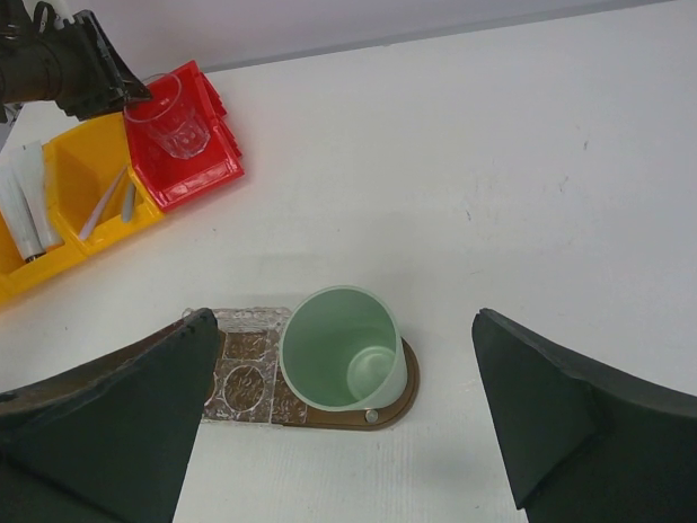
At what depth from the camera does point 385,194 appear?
0.525 meters

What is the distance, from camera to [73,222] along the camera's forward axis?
1.873ft

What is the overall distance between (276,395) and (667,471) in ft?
1.307

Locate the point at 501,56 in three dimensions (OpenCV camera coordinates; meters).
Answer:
(0.197, -0.264, 0.563)

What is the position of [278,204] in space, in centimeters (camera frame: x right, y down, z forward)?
(-9.0, -7.2, 56.2)

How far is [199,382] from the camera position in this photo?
129 mm

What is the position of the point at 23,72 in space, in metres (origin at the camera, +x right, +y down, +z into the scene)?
(-0.304, -0.176, 0.409)

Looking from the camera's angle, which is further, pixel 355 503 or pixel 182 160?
pixel 182 160

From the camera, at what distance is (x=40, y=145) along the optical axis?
0.615 meters

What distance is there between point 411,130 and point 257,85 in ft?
0.877

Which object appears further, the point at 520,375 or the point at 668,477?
the point at 520,375

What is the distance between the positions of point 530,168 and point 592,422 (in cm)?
45.8

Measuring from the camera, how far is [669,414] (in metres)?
0.061

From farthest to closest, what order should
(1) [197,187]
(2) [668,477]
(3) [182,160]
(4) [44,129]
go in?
1. (4) [44,129]
2. (3) [182,160]
3. (1) [197,187]
4. (2) [668,477]

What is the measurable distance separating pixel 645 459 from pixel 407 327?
388 mm

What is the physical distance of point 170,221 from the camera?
1.970 ft

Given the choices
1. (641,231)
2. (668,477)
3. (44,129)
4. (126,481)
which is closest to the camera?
(668,477)

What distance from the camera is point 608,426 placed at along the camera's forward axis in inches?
2.86

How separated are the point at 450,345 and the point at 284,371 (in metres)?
0.193

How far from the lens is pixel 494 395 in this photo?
5.09 inches

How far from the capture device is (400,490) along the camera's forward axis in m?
0.389

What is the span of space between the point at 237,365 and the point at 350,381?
0.404 ft

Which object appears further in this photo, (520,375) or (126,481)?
(520,375)
